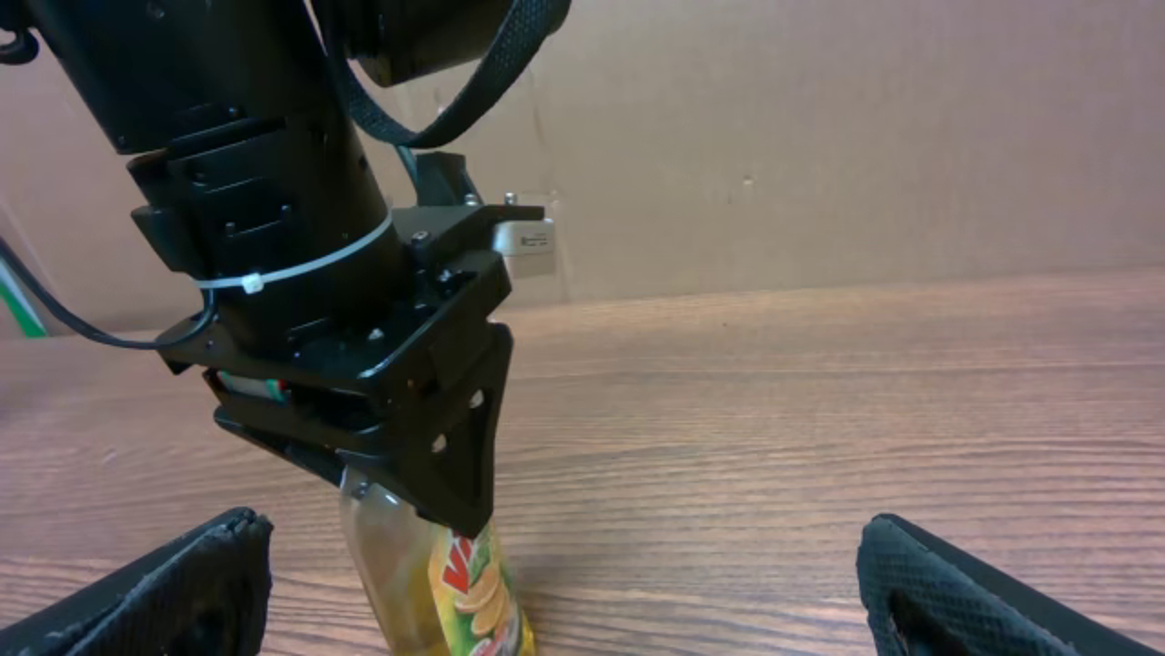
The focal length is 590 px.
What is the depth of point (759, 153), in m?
0.553
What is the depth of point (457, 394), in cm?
17.9
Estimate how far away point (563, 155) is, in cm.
59.2
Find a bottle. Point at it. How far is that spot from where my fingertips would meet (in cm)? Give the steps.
Where the fingertips would meet: at (576, 542), depth ~ 9.5 cm
Bottle: at (439, 585), depth ~ 21.3 cm
Ahead = object depth - fingertip depth = 21.3 - 9.5 = 11.8 cm
Right of the fingertips ~ -5.0 cm
Down from the fingertips ~ 6.0 cm
Distance = sqrt(ahead**2 + right**2 + down**2) = sqrt(11.8**2 + (-5.0)**2 + 6.0**2) = 14.2 cm
